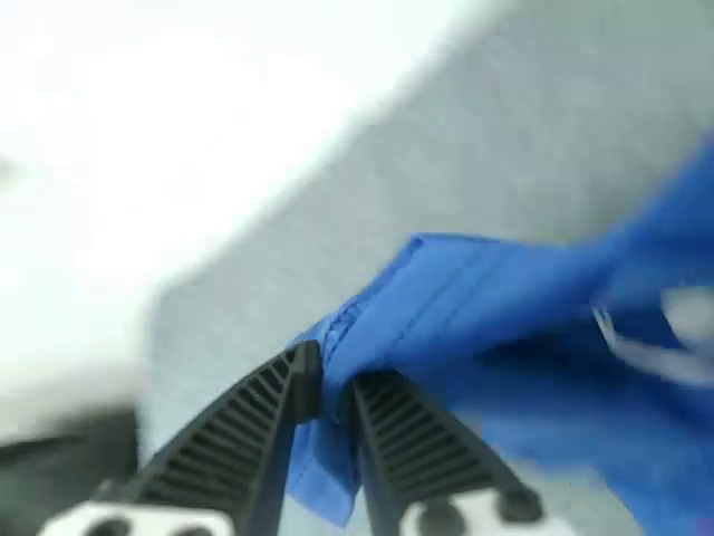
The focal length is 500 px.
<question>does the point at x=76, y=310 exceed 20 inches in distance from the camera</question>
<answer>Yes</answer>
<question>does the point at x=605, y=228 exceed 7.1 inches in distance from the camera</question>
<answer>Yes</answer>
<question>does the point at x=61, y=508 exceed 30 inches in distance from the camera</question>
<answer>No</answer>
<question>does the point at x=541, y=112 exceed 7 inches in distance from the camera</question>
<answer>Yes</answer>
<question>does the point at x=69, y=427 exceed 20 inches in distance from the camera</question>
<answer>Yes</answer>
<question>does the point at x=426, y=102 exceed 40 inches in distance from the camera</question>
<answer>No</answer>
